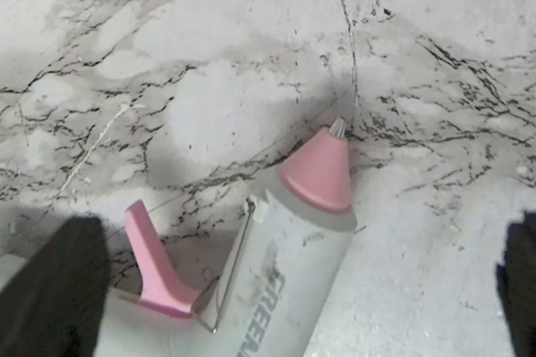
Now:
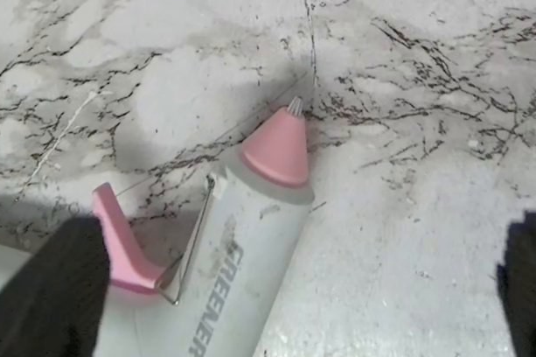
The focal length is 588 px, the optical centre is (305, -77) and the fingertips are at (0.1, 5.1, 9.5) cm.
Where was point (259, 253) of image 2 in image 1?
[300, 281]
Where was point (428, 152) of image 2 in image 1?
[474, 178]
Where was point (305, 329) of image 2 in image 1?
out of view
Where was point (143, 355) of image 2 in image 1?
out of view
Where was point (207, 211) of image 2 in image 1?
[246, 235]
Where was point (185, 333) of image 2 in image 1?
out of view
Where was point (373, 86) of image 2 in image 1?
[417, 106]
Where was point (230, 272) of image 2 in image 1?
[271, 300]
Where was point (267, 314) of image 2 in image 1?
[305, 343]
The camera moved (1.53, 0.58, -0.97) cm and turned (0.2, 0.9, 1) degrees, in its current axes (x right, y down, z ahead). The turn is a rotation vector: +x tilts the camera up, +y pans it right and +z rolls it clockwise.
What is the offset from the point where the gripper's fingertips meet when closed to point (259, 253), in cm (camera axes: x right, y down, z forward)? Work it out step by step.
Match in image 1: (300, 281)
Lens distortion: small
Without the rotation = (300, 281) rotated by (-0.2, -0.9, -1) degrees = (297, 284)
Parallax in x = 297 − 259 = 38 px
Pixels from centre = 297 − 305 = -8 px
Depth = (focal length × move right − pixels from centre × move ahead) ÷ parallax = (588 × 1.53 − (-8) × (-0.97)) ÷ 38 = (899.64 − 7.76) ÷ 38 = 891.88 ÷ 38 = 23.5 cm
Right of the camera ≈ -1.9 cm
Down from the camera ≈ 12.3 cm
Offset = (right, down, depth) − fingertips = (-1.9, 12.3, 23.5) − (0.1, 5.1, 9.5) = (-2.0, 7.2, 14.0) cm
Is that point where the fingertips would close? no
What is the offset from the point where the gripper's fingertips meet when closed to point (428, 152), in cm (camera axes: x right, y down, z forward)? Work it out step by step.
Match in image 1: (474, 178)
Lens distortion: small
Without the rotation = (474, 178) rotated by (-0.2, -0.9, -1) degrees = (469, 176)
Parallax in x = 469 − 428 = 41 px
Pixels from centre = 469 − 305 = 164 px
Depth = (focal length × move right − pixels from centre × move ahead) ÷ parallax = (588 × 1.53 − 164 × (-0.97)) ÷ 41 = (899.64 − (-159.08)) ÷ 41 = 1058.72 ÷ 41 = 25.8 cm
Right of the camera ≈ 5.4 cm
Down from the camera ≈ 9.4 cm
Offset = (right, down, depth) − fingertips = (5.4, 9.4, 25.8) − (0.1, 5.1, 9.5) = (5.3, 4.3, 16.3) cm
Is that point where the fingertips would close? no
